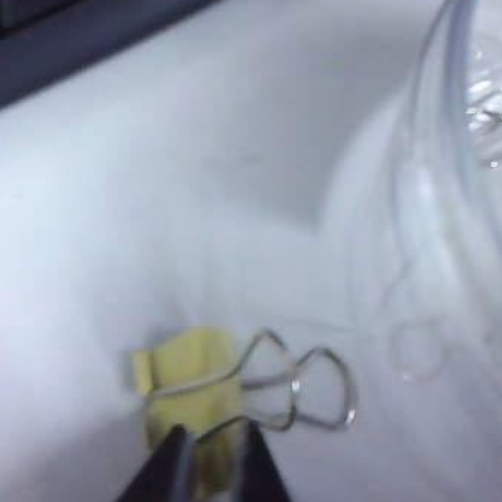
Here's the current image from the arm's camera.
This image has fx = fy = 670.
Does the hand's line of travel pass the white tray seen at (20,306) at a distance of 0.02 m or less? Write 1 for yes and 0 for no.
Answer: 0
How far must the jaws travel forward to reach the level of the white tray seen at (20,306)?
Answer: 3.0 cm.
